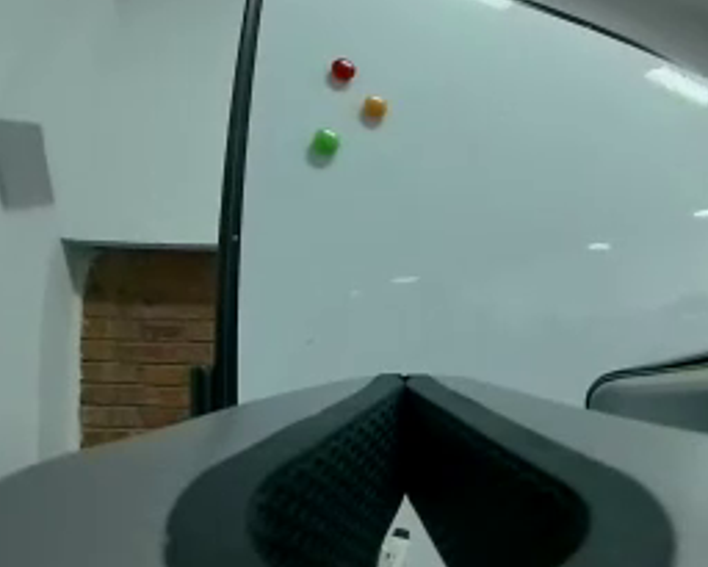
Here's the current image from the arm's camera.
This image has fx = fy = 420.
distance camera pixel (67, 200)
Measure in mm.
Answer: 981
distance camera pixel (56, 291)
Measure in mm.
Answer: 967
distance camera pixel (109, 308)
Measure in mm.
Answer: 1109
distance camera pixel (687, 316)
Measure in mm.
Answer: 554
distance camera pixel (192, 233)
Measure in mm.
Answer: 1079
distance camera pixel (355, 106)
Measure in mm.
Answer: 444
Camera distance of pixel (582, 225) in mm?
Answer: 512
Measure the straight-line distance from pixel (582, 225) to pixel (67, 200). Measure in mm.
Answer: 1162
